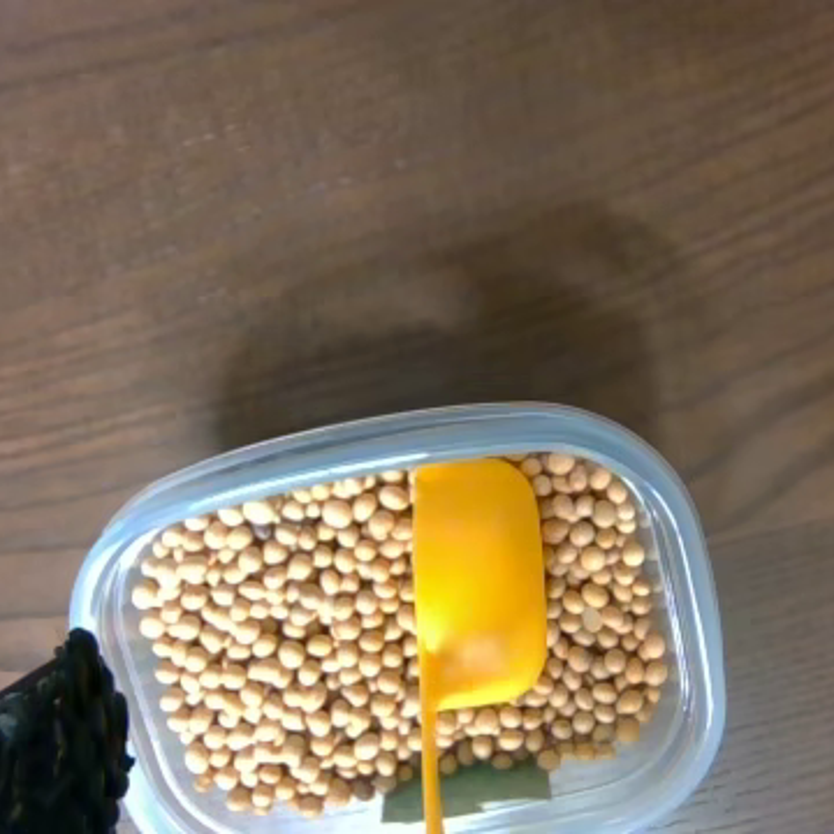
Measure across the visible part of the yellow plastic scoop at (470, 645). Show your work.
Actual size ~ 3.1 cm
Edges: (421, 648), (546, 642)
Size in pixels = sqrt((546 - 421)**2 + (648 - 642)**2) = 125 px
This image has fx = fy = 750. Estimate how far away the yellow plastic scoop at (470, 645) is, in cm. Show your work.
Distance from the camera = focal length * actual size / size in pixels = 750 * 3.1 / 125 = 18.6 cm
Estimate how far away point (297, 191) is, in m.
0.240
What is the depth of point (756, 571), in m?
0.261
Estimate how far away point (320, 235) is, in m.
0.242
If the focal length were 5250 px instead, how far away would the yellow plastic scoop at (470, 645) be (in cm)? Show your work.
Distance from the camera = focal length * actual size / size in pixels = 5250 * 3.1 / 125 = 130.2 cm
